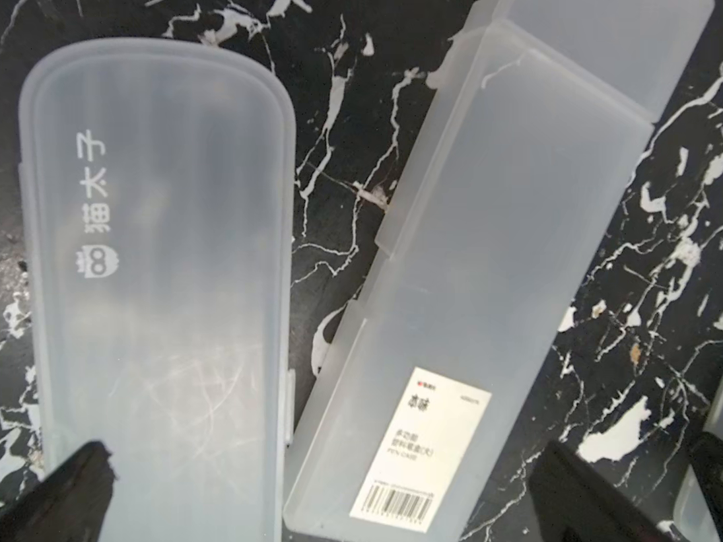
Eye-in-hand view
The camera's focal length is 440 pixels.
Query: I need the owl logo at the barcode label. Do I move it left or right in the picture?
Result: Right.
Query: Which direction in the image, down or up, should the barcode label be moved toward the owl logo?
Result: Up.
